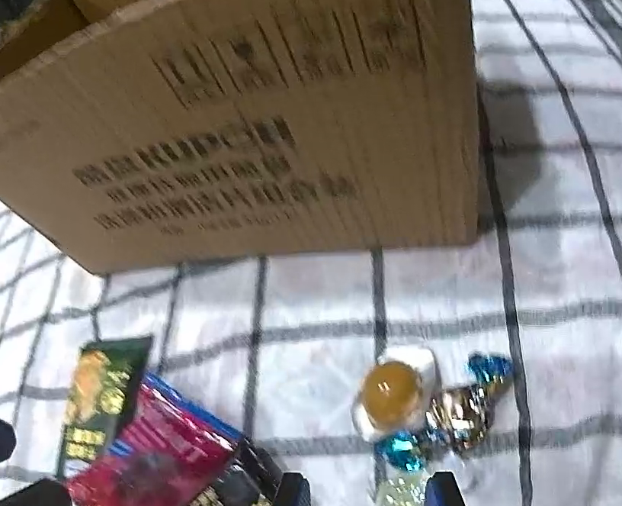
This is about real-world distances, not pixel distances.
The vector from the spot at (272, 420) to the spot at (290, 136) has a length of twelve centimetres.
In the comparison between the spot at (47, 175) and the spot at (290, 136), the closer to the camera is the spot at (290, 136).
The distance between the lens and the spot at (240, 183) is nineteen centimetres.
